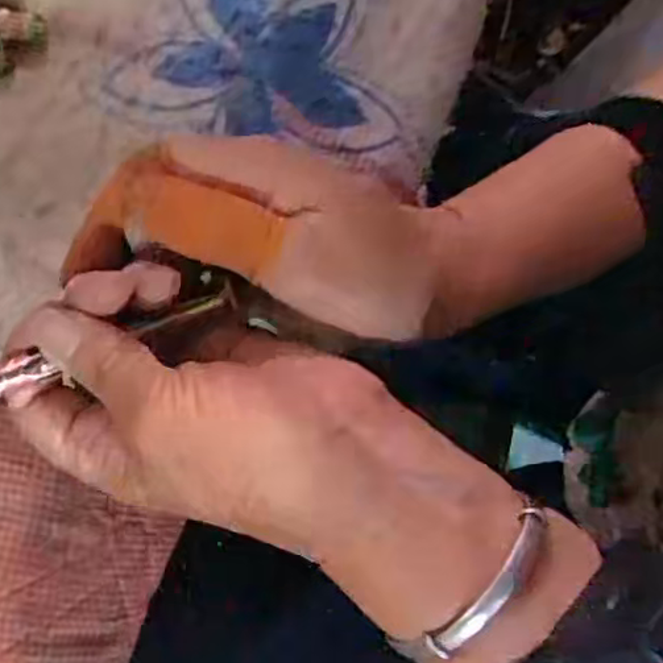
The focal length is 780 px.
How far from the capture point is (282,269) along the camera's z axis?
23.5 centimetres

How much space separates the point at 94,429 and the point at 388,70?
0.693 ft

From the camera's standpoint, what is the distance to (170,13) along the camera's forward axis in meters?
0.34

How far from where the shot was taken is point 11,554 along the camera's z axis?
0.876 ft

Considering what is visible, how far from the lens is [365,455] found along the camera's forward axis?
0.22 m

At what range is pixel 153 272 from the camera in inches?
9.30

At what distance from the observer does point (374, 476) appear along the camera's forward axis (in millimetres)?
214

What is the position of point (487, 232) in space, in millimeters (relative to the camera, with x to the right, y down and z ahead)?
(47, -31, 269)

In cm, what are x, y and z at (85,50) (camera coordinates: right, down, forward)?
(-10.8, -11.9, 32.8)

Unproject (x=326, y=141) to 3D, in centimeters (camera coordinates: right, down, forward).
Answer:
(-0.6, -7.8, 33.8)

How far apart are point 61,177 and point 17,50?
6.2 cm

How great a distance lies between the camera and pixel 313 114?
341mm

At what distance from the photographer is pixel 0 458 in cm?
27.5

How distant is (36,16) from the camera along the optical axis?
326 millimetres
